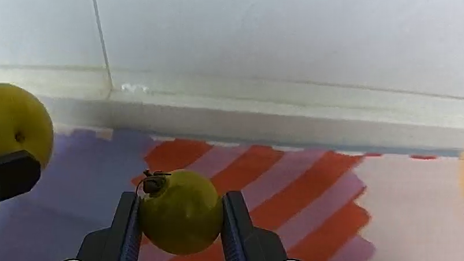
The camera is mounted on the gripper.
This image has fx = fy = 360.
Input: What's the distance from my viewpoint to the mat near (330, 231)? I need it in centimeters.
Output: 22.1 centimeters
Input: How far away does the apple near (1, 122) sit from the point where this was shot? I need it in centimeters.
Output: 13.0 centimeters
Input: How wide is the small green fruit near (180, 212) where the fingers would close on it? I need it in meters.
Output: 0.026 meters
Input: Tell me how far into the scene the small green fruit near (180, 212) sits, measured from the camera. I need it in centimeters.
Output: 10.0 centimeters
